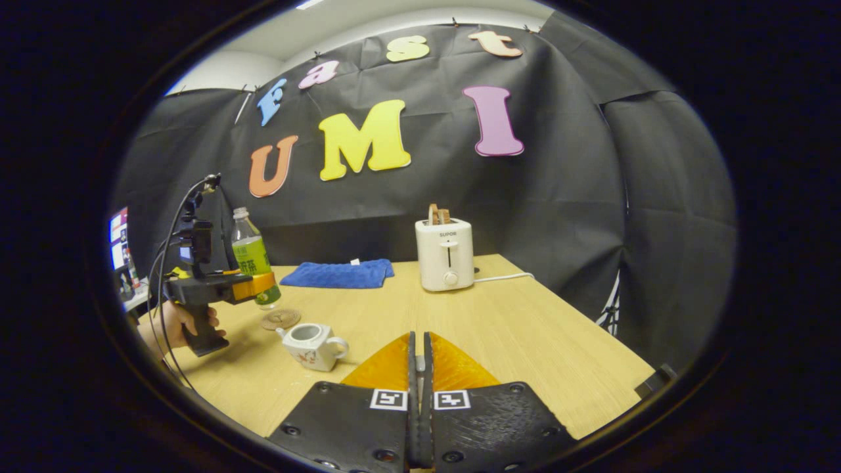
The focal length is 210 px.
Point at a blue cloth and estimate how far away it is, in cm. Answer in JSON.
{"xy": [338, 274], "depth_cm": 59.0}
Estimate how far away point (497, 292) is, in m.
0.429
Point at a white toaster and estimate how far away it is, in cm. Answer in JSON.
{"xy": [445, 256], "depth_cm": 44.3}
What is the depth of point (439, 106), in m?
0.576
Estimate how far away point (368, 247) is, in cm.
72.0
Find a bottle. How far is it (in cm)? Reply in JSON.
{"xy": [253, 259], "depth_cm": 24.9}
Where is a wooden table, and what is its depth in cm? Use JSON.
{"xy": [525, 341], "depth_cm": 24.5}
